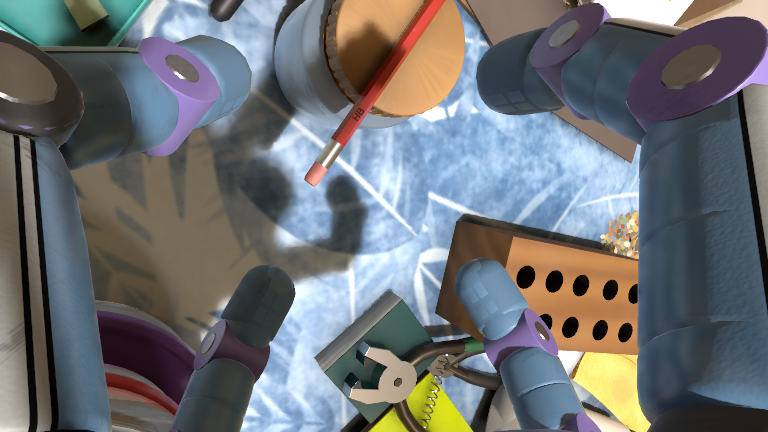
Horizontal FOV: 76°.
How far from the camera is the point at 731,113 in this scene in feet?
0.23

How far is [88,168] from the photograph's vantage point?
28.4 cm

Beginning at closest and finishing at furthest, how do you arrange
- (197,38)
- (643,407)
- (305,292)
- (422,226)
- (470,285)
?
(643,407)
(197,38)
(470,285)
(305,292)
(422,226)

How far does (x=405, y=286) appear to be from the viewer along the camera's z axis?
38.9cm

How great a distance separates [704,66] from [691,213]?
0.03 metres

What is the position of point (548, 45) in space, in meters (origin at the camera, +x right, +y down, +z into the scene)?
(0.040, -0.041, 0.120)

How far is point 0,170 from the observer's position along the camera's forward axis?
0.06 m

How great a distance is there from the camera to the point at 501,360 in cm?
18.0

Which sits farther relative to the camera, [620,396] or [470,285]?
[620,396]

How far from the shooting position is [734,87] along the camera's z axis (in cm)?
7.2

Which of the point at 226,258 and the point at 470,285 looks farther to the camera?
the point at 226,258

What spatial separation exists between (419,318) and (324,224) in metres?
0.12

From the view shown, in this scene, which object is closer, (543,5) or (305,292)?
(305,292)

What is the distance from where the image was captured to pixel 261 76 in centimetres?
31.7

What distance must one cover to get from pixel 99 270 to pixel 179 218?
0.05m

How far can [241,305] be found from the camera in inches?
7.11

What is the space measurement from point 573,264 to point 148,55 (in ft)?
1.09

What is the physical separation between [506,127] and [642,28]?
0.32m

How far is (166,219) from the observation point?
306 mm

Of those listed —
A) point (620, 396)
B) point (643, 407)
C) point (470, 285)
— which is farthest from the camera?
point (620, 396)

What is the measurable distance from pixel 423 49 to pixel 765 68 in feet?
0.64

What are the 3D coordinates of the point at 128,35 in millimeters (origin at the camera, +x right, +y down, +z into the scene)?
(-146, -103, 282)

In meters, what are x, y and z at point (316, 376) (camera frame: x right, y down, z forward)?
(-0.050, 0.119, 0.367)
